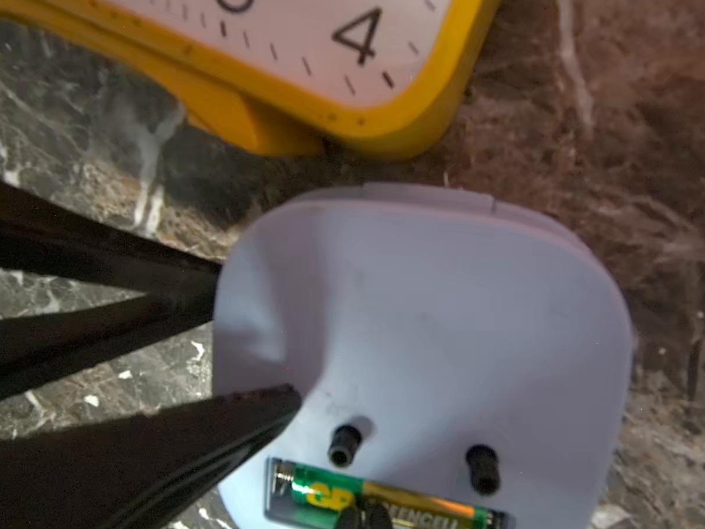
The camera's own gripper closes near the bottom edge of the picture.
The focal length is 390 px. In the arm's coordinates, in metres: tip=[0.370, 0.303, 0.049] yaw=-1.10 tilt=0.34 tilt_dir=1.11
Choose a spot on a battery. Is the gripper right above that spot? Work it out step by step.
Battery: at (433, 513)
Where the gripper would land: (383, 437)
Error right in the image ≈ 0.017 m
Error up in the image ≈ 0.005 m (measured parallel to the ground, though from here the point appears below the landing spot)
Image right, in the arm's axes = (cos(yaw), sin(yaw)) = (cos(-1.10), sin(-1.10)) = (0.454, -0.891)
Image up, in the arm's axes = (-sin(yaw), cos(yaw)) = (0.891, 0.454)
Move = error right · image right + error up · image up = 0.017 · (0.454, -0.891) + 0.005 · (0.891, 0.454) = (0.012, -0.013) m
Goal = tip + move = (0.370, 0.303) + (0.012, -0.013) = (0.382, 0.290) m
Length of the move = √(0.012² + (-0.013)²) = 0.018 m
Lined up (within 0.02 m)? 0.018 < 0.02, so yes
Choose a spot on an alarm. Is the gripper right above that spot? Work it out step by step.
Alarm: at (439, 333)
Where the gripper would land: (383, 437)
Error right in the image ≈ 0.016 m
Error up in the image ≈ 0.047 m
Image right, in the arm's axes = (cos(yaw), sin(yaw)) = (cos(-1.10), sin(-1.10)) = (0.454, -0.891)
Image up, in the arm's axes = (-sin(yaw), cos(yaw)) = (0.891, 0.454)
Move = error right · image right + error up · image up = 0.016 · (0.454, -0.891) + 0.047 · (0.891, 0.454) = (0.049, 0.007) m
Goal = tip + move = (0.370, 0.303) + (0.049, 0.007) = (0.419, 0.310) m
Length of the move = √(0.049² + 0.007²) = 0.049 m
Lined up (within 0.02 m)? 0.049 ≥ 0.02, so no
